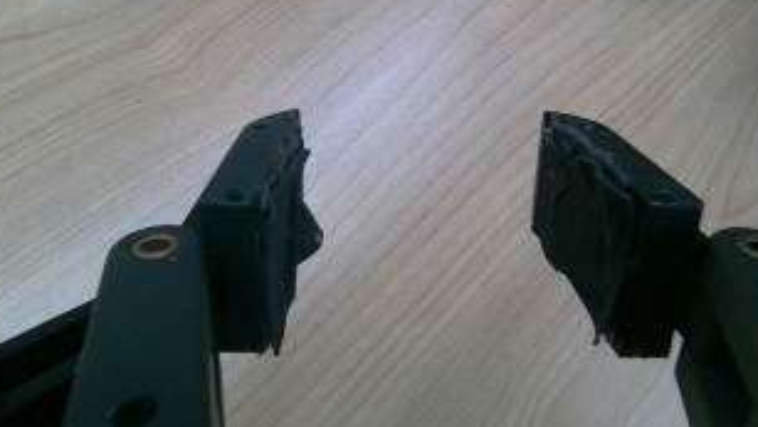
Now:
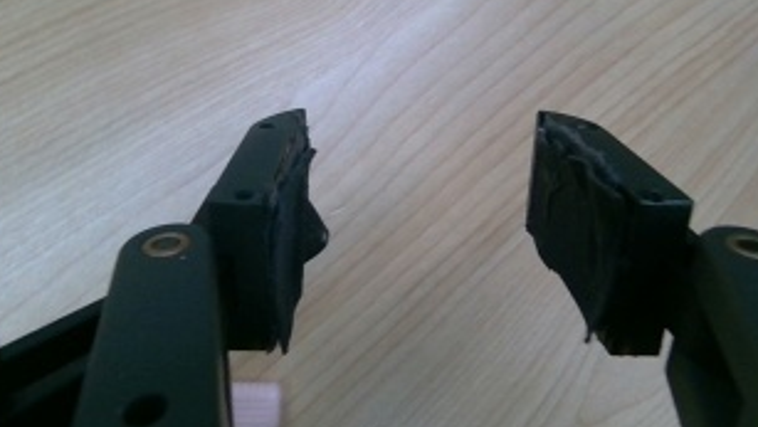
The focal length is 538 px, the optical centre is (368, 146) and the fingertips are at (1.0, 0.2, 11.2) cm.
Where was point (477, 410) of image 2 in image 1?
out of view
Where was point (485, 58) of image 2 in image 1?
[412, 137]
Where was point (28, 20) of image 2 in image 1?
out of view
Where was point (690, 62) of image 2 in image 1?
[612, 120]
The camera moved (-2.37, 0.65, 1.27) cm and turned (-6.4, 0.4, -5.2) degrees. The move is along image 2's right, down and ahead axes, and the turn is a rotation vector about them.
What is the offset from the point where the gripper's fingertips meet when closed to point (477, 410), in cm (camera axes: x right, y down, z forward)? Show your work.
Same point in image 1: out of view, so can't triangulate
Depth ≈ 15.2 cm
Right of the camera = (x - centre x) * depth / focal length = (477 - 368) * 15.2 / 538 = 3.1 cm
Down from the camera = (y - centre y) * depth / focal length = (410 - 146) * 15.2 / 538 = 7.5 cm
Offset = (right, down, depth) - fingertips = (3.1, 7.5, 15.2) - (1.0, 0.2, 11.2) = (2.1, 7.3, 4.0) cm
Between the fingers? no
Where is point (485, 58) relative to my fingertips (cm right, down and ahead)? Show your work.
Same point in image 1: (412, 137)
Lens distortion: small
Corrected for the turn = (412, 137) rotated by (6.4, -0.4, 5.2) degrees = (412, 81)
Shift in x = 412 - 485 = -73 px
Pixels from centre = 412 - 368 = 44 px
Depth = (focal length * move right - pixels from centre * move ahead) / shift = (538 * (-2.37) - 44 * 1.27) / (-73) = (-1275.06 - 55.88) / (-73) = -1330.94 / (-73) = 18.2 cm
Right of the camera = (x - centre x) * depth / focal length = (485 - 368) * 18.2 / 538 = 4.0 cm
Down from the camera = (y - centre y) * depth / focal length = (58 - 146) * 18.2 / 538 = -3.0 cm
Offset = (right, down, depth) - fingertips = (4.0, -3.0, 18.2) - (1.0, 0.2, 11.2) = (3.0, -3.2, 7.0) cm
Between the fingers? no
